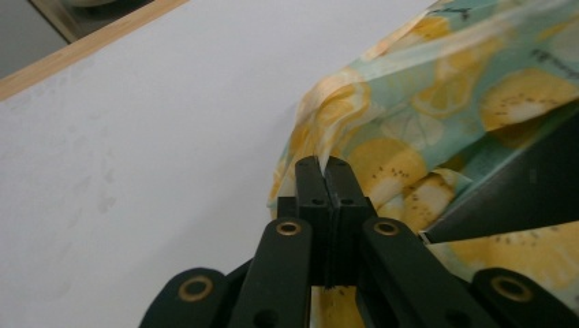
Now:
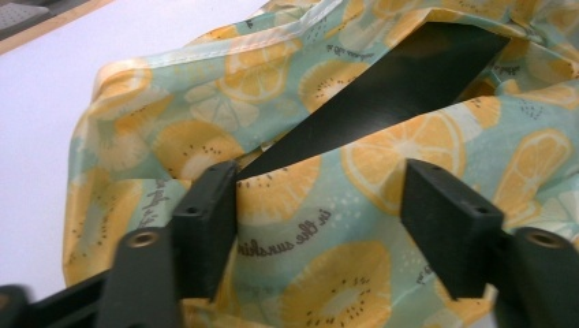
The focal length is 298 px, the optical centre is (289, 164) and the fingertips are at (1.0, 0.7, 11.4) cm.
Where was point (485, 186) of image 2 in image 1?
out of view
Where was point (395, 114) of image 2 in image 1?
out of view
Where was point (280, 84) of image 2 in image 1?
[467, 95]
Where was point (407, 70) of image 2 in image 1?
out of view
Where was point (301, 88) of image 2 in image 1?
[484, 101]
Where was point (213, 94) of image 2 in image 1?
[404, 108]
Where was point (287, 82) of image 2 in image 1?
[474, 93]
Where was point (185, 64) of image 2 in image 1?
[397, 74]
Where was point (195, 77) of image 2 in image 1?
[408, 88]
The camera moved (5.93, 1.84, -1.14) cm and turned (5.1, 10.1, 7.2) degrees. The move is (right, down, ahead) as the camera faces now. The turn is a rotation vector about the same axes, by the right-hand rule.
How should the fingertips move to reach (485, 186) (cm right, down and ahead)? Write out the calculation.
In image 1: out of view, so can't triangulate
Depth by eye: about 10.5 cm
Right of the camera = (x - centre x) * depth / focal length = (485 - 289) * 10.5 / 298 = 6.9 cm
Down from the camera = (y - centre y) * depth / focal length = (186 - 164) * 10.5 / 298 = 0.8 cm
Offset = (right, down, depth) - fingertips = (6.9, 0.8, 10.5) - (1.0, 0.7, 11.4) = (5.9, 0.1, -0.9) cm
Between the fingers? no
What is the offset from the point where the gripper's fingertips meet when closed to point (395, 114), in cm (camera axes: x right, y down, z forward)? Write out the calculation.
In image 1: out of view, so can't triangulate
Depth by eye: about 15.2 cm
Right of the camera = (x - centre x) * depth / focal length = (395 - 289) * 15.2 / 298 = 5.4 cm
Down from the camera = (y - centre y) * depth / focal length = (114 - 164) * 15.2 / 298 = -2.6 cm
Offset = (right, down, depth) - fingertips = (5.4, -2.6, 15.2) - (1.0, 0.7, 11.4) = (4.4, -3.3, 3.8) cm
Between the fingers? no
